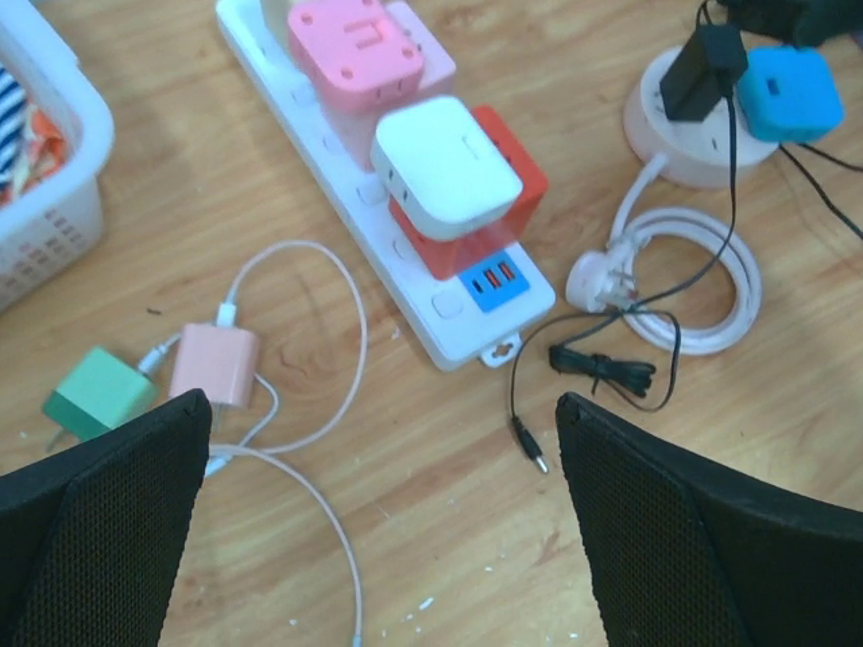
Let me know the depth of the black plug seen at 711,61. [mm]
Its depth is about 338 mm.
Align with the long white power strip seen at 465,324: left or right?
Easy: right.
side-to-side offset of the black plug seen at 711,61 from fingertips
[mm]
189 mm right or so.
